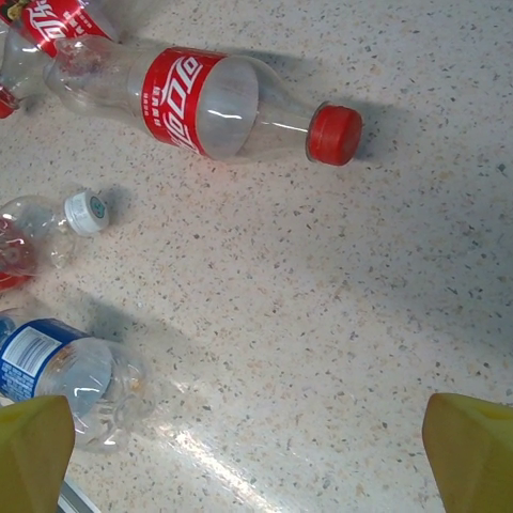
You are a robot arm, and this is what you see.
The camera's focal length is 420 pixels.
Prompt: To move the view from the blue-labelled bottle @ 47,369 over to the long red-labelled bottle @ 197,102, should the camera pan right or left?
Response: right

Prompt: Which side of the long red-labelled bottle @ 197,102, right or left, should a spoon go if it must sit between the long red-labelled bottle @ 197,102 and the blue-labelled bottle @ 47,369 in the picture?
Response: left

